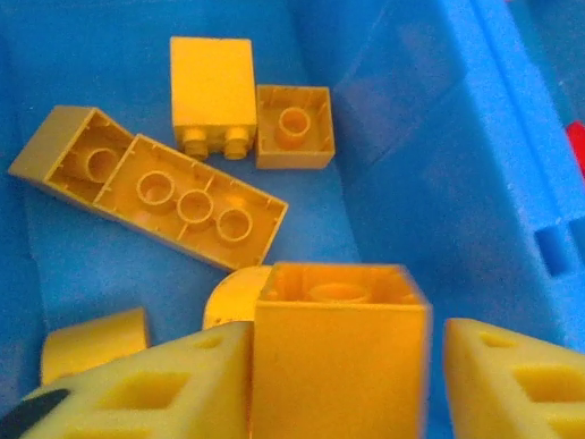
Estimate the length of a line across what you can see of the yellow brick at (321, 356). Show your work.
True size ≈ 3.1 cm
Endpoints: (252, 356), (427, 356)
Size in the image = 427 - 252 = 175 px
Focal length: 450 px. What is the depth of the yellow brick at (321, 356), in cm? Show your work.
Distance from the camera = focal length × true size / size in the image = 450 × 3.1 / 175 = 8.0 cm
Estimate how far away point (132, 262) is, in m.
0.176
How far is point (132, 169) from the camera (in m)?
0.164
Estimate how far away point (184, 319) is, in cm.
17.5
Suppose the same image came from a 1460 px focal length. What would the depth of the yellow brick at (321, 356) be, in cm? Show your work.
Distance from the camera = focal length × true size / size in the image = 1460 × 3.1 / 175 = 25.9 cm
